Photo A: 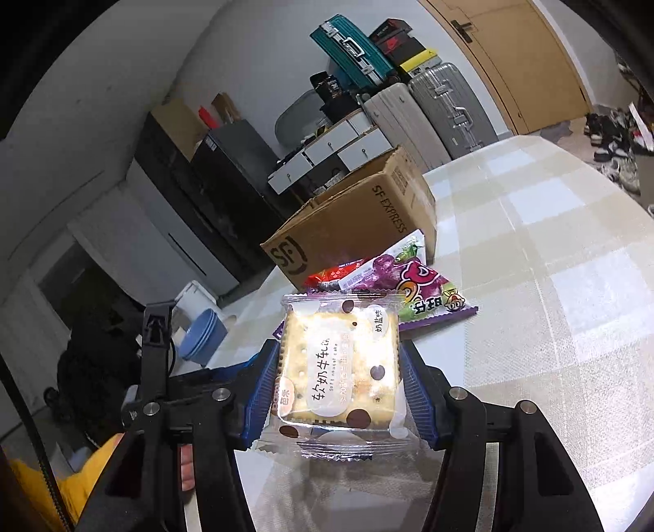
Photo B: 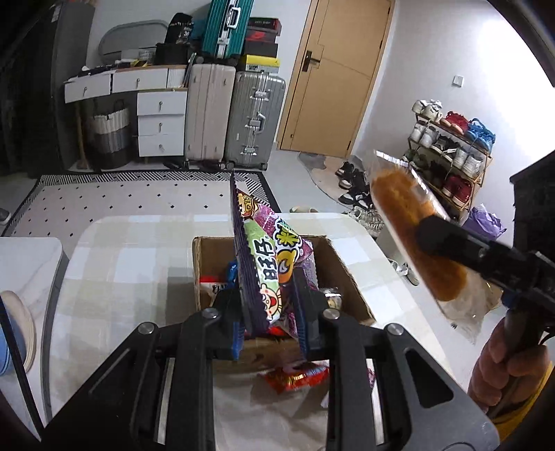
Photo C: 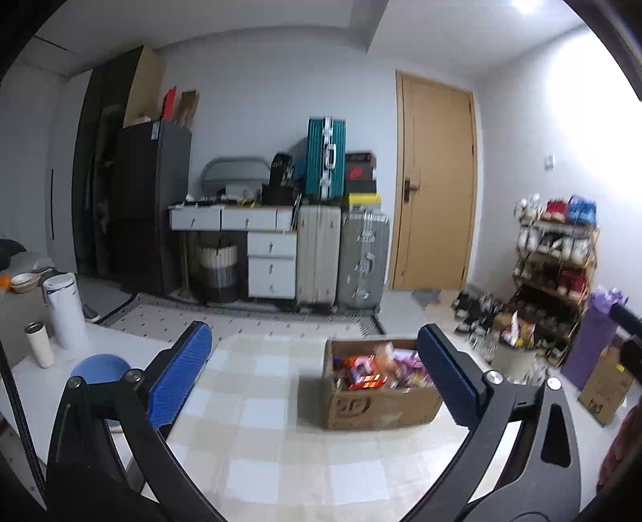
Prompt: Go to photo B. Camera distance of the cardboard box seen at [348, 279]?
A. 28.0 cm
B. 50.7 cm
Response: A

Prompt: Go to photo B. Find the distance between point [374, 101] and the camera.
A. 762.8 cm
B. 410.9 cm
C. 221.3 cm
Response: C

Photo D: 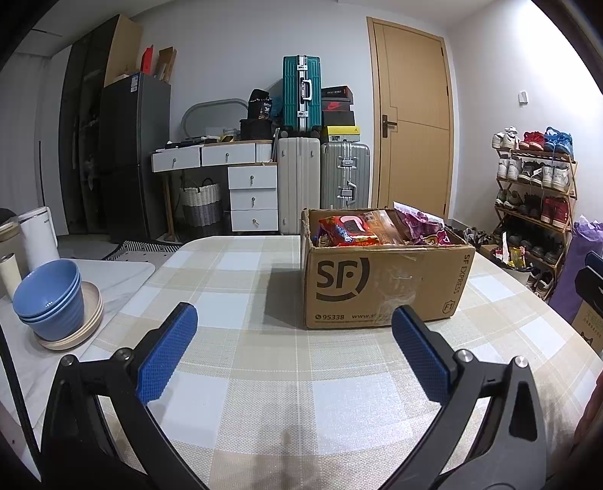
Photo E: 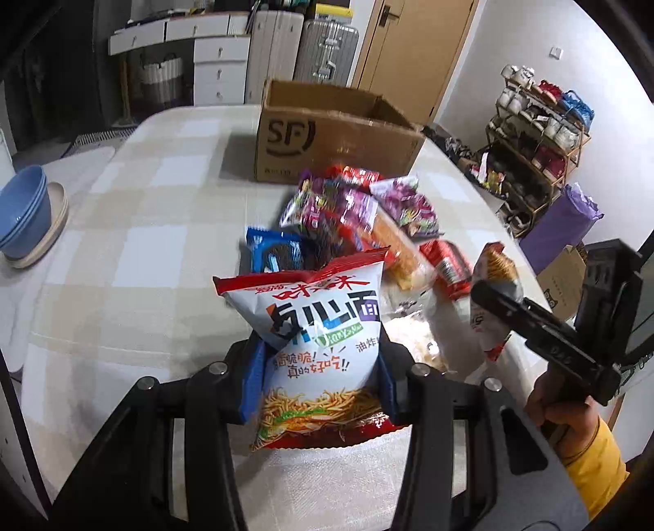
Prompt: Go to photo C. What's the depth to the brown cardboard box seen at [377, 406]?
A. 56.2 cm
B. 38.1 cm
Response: B

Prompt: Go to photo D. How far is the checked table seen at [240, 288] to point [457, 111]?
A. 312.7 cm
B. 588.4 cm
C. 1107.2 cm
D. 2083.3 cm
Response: A

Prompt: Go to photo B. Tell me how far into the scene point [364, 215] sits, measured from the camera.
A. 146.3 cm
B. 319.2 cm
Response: A

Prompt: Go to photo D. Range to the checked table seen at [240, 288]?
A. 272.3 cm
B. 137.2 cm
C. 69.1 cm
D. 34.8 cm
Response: D

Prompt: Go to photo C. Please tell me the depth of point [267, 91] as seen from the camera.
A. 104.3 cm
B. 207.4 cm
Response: B

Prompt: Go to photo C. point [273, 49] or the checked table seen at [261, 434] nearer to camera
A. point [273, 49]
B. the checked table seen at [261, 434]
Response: B

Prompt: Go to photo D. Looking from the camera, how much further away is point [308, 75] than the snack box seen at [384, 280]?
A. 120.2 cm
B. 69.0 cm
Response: A

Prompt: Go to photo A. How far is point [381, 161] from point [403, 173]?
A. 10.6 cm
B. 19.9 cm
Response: A

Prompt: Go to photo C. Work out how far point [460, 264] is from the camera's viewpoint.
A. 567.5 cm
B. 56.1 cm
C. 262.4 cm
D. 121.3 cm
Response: C

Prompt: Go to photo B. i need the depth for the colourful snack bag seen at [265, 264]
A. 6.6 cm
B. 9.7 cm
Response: B

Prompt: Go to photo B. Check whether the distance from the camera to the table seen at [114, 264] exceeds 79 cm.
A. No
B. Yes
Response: A

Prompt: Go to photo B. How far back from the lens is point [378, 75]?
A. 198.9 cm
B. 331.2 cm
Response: A

